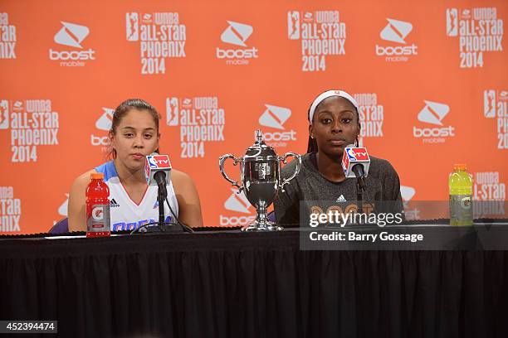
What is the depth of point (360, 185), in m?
13.815
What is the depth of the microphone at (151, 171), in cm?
1382.9
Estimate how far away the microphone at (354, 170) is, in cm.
1382.1
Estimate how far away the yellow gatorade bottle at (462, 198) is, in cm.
1381.5
